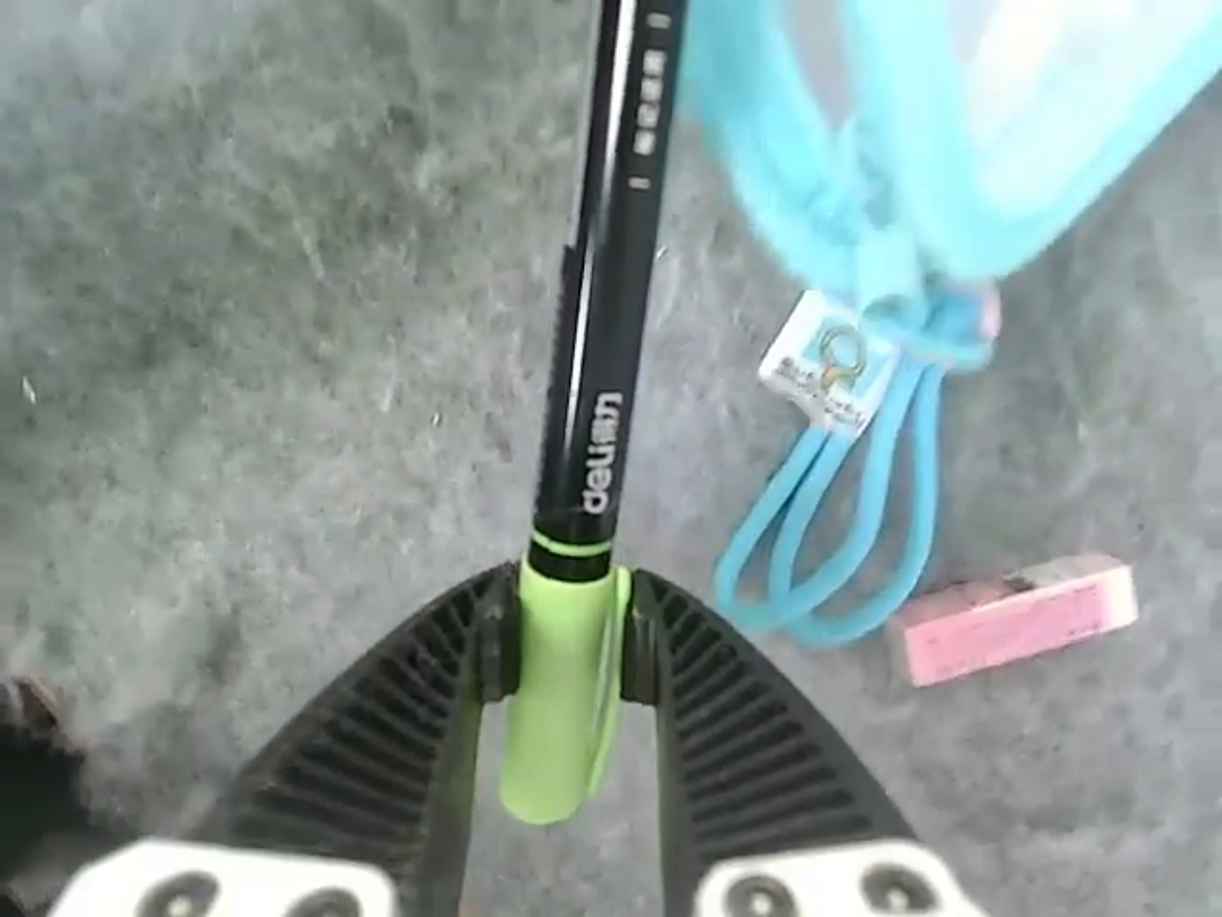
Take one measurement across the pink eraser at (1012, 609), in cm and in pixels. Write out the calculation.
Actual span ≈ 2.0 cm
Opposite edges: (1004, 577), (1026, 656)
Span in the image = √((1026 − 1004)² + (656 − 577)²) = 82 px
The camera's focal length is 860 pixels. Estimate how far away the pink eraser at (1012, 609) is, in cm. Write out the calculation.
Distance = focal length × actual span / span in the image = 860 × 2.0 / 82 = 21.0 cm
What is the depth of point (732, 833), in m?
0.08
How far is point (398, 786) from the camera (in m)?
0.09
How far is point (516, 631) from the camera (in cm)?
11.9
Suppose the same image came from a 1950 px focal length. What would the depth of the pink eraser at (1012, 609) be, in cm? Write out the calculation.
Distance = focal length × actual span / span in the image = 1950 × 2.0 / 82 = 47.6 cm
